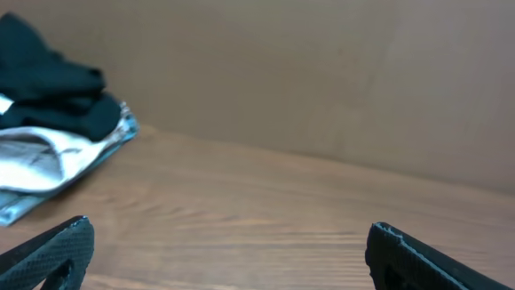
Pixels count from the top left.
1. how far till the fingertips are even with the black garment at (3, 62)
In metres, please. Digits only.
0.284
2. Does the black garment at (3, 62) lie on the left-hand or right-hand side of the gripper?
left
